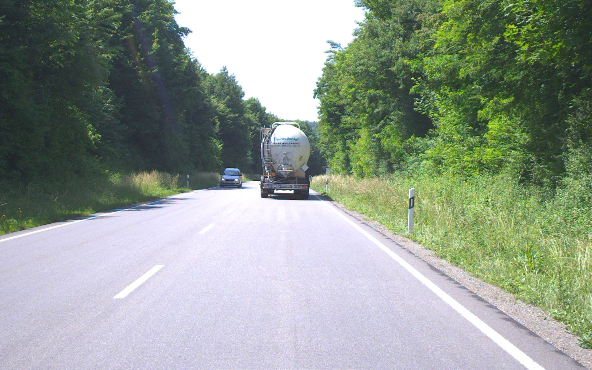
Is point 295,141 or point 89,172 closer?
point 295,141

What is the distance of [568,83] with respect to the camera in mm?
28289

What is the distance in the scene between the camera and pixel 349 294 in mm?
12596

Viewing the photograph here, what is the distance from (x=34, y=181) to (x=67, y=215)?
1292 centimetres

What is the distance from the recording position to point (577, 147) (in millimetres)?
26019

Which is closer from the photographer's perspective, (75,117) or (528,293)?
(528,293)

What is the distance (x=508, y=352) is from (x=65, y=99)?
4200 cm

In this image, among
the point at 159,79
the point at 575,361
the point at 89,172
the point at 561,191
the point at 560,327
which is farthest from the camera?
the point at 159,79

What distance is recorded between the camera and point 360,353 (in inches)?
343

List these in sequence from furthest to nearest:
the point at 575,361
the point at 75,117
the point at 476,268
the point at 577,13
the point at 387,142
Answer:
the point at 387,142 → the point at 75,117 → the point at 577,13 → the point at 476,268 → the point at 575,361

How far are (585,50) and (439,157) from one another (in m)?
24.0

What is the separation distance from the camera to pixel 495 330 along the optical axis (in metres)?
9.88

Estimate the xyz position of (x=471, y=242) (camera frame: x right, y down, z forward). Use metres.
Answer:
(3.46, 1.19, 20.59)

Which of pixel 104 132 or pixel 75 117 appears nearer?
pixel 75 117

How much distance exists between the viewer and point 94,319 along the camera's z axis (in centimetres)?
1050

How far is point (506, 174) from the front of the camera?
3537 cm

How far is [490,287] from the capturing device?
1395 cm

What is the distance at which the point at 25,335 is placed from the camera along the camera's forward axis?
9.51 metres

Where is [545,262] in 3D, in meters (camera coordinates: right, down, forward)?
(3.66, 1.18, 15.38)

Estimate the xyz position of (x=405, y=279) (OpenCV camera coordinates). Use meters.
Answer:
(1.52, 1.33, 14.36)

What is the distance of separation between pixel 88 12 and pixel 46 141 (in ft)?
21.6

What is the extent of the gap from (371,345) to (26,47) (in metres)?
32.6

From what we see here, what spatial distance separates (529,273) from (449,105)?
1214 inches
